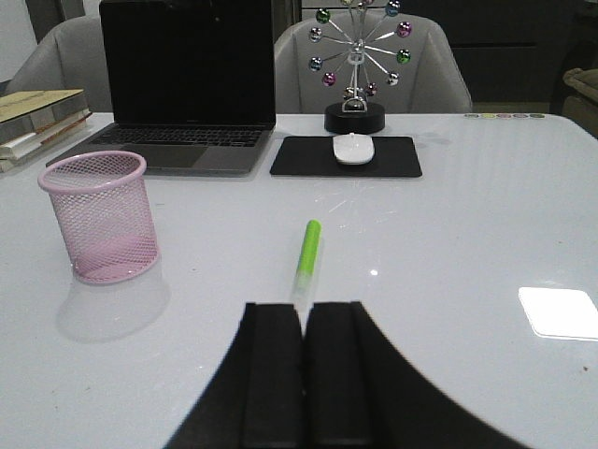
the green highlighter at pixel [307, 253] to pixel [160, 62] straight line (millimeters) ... 533
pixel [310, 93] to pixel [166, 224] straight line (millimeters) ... 605
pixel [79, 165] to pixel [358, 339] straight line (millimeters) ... 415
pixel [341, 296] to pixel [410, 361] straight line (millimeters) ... 87
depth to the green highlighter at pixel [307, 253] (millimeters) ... 434
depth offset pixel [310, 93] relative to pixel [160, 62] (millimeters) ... 226
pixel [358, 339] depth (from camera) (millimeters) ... 100
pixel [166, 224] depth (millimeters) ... 523
